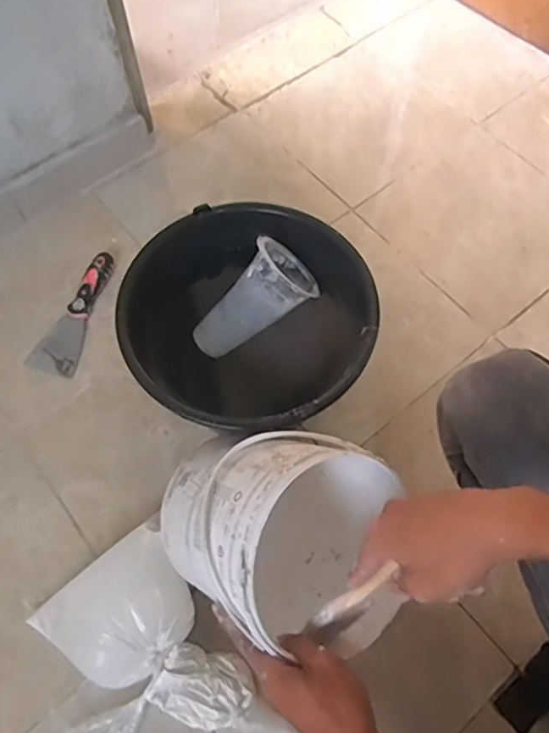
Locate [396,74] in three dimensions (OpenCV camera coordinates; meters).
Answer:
(0.219, -0.523, 1.026)

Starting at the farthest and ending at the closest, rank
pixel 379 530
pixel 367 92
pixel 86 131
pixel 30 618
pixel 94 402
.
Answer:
1. pixel 367 92
2. pixel 86 131
3. pixel 94 402
4. pixel 30 618
5. pixel 379 530

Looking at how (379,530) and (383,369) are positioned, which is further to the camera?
(383,369)

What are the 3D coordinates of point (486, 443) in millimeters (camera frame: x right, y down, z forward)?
(176, 64, 476)

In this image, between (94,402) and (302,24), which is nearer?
(94,402)

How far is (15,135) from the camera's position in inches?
31.75

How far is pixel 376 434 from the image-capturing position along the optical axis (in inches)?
29.10

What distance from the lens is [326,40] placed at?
107.2 centimetres

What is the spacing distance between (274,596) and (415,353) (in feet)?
1.26

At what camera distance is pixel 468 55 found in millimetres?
1035

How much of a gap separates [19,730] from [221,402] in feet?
1.32

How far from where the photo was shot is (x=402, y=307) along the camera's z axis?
0.82 m

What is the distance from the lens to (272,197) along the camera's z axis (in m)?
0.92

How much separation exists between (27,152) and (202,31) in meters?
0.53

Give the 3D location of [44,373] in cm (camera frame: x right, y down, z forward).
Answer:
(-31.1, 0.9, 78.3)

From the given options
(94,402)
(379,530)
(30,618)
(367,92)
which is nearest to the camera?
(379,530)

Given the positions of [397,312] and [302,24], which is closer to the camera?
[397,312]

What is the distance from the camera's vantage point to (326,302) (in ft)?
2.23

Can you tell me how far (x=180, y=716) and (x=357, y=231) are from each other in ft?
2.21

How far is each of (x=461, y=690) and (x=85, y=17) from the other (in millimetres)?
939

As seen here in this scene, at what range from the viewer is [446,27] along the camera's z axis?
108.0 centimetres

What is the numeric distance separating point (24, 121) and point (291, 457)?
63.3 centimetres

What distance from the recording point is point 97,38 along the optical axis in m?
0.78
